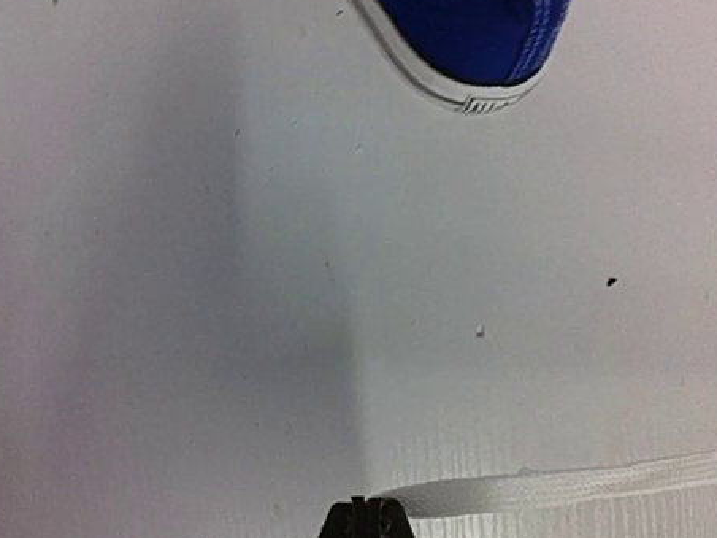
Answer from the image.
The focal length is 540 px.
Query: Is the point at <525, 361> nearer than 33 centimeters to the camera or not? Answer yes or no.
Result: Yes
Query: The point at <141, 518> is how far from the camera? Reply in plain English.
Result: 18.1 centimeters from the camera.
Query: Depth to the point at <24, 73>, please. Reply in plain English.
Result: Depth: 21.1 centimeters.
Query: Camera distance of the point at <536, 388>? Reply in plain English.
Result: Roughly 19.6 centimeters.
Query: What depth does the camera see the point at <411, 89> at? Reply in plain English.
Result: The point at <411, 89> sits about 21.6 centimeters away.
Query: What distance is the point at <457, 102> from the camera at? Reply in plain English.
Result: Its depth is about 20.6 centimeters.
